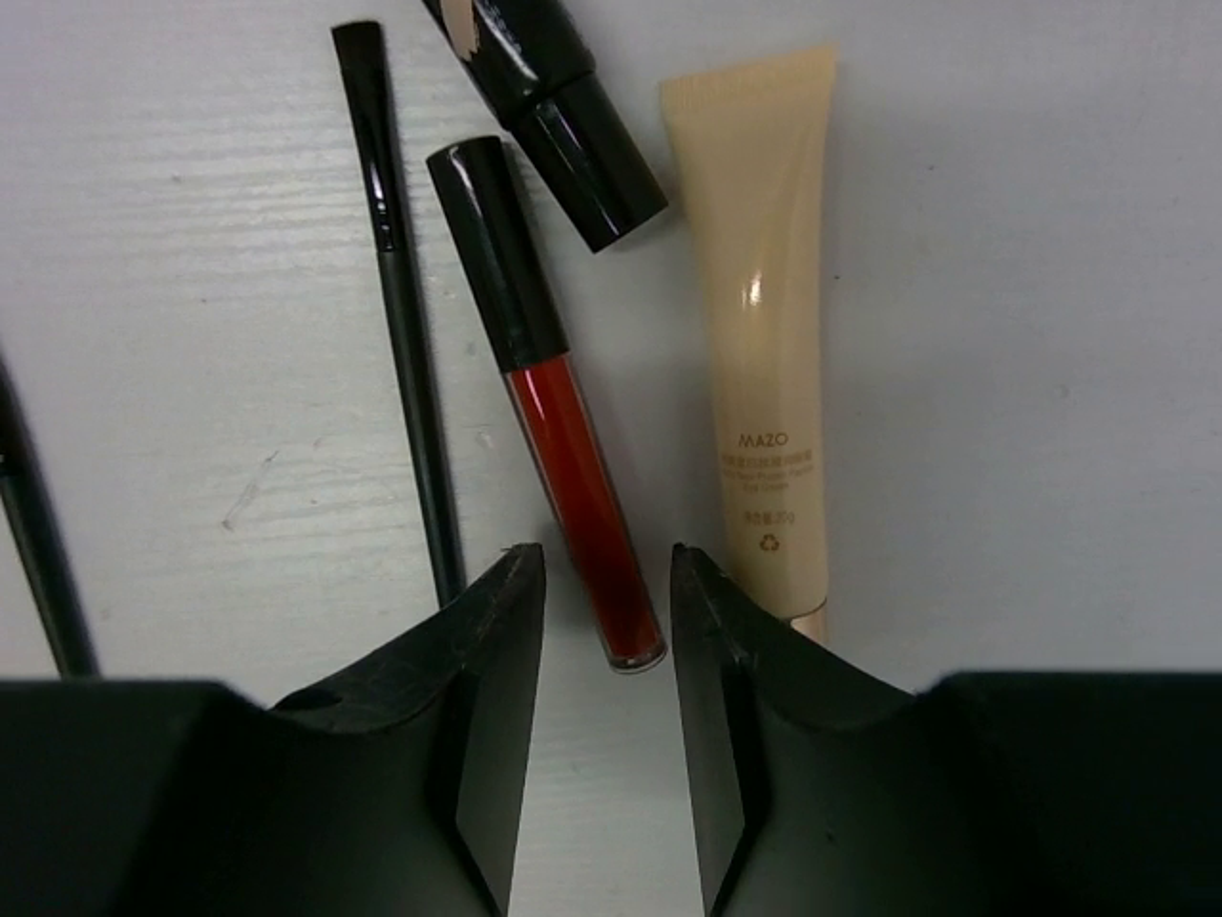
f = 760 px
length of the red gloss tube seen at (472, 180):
4.1in
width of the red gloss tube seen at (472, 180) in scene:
0.4in
